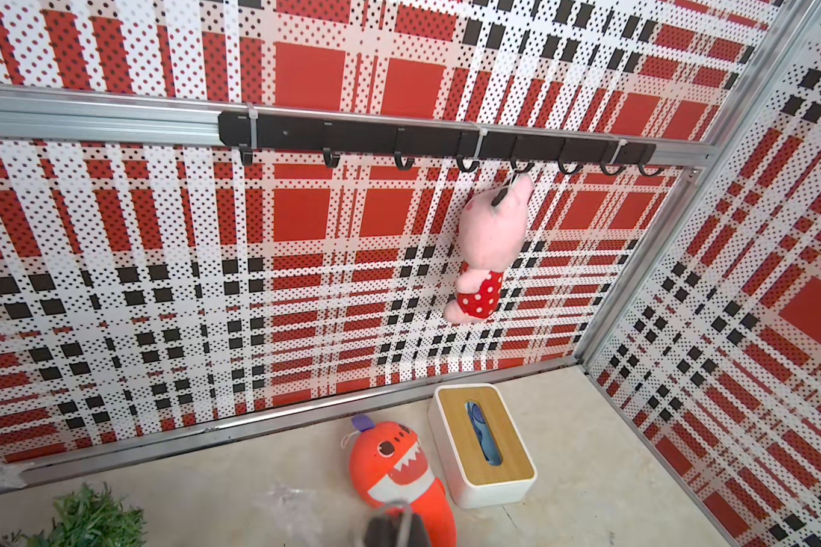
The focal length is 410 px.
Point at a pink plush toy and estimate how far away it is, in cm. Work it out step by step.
Location: (492, 225)
Endpoints: (476, 321), (499, 187)
Apparent span = √((499 − 476)² + (321 − 187)²) = 136 px
True span ≈ 18.1 cm
Depth = focal length × true span / apparent span = 410 × 18.1 / 136 = 54.6 cm
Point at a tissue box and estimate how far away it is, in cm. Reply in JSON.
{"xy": [484, 483], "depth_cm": 59.4}
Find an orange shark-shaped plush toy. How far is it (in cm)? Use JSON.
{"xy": [392, 473], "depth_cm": 54.7}
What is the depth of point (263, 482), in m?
0.597
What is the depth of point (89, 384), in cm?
54.6
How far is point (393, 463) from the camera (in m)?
0.554
